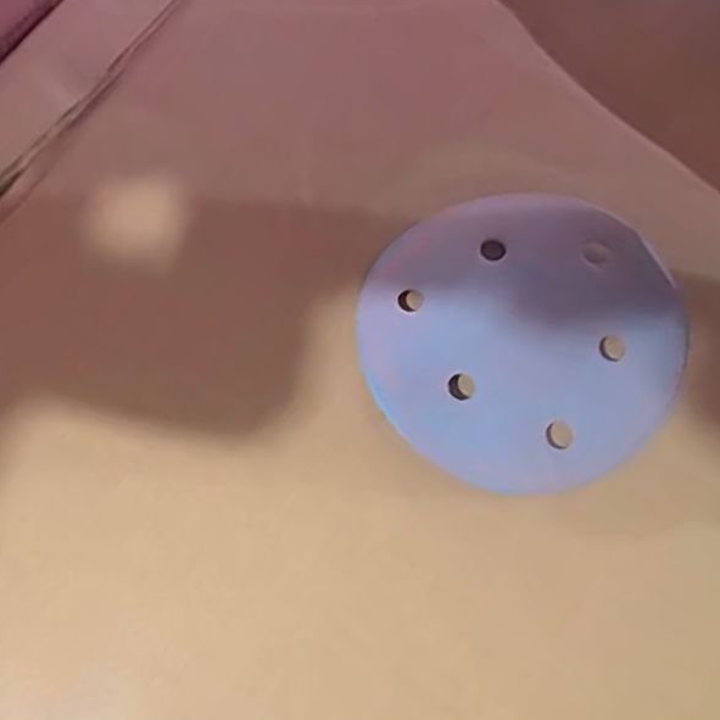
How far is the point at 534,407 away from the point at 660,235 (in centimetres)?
9.4

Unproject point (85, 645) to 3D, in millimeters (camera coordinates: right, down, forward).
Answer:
(-91, 95, 249)

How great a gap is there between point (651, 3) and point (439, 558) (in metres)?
0.183

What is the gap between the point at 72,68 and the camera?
1.047ft

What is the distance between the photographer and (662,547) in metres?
0.257

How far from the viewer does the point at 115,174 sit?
303 mm

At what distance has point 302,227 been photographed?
29.8 centimetres

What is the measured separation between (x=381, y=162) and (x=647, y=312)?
0.122 metres

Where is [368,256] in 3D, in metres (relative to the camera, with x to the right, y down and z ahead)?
(0.003, -0.041, 0.291)

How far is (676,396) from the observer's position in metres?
0.273

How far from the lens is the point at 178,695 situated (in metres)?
0.247

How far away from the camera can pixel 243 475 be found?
0.865 ft

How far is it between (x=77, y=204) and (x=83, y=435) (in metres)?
0.097

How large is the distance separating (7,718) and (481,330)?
0.674 ft

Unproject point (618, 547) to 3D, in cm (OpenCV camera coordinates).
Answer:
(8.8, 6.4, 25.6)

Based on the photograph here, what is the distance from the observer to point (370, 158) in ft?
1.018

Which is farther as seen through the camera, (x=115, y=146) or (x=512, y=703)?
(x=115, y=146)

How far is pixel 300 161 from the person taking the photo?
1.009 ft

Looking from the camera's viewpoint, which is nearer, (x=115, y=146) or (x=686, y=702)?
(x=686, y=702)

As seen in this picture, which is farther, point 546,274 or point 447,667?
point 546,274

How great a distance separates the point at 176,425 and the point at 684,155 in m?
0.198
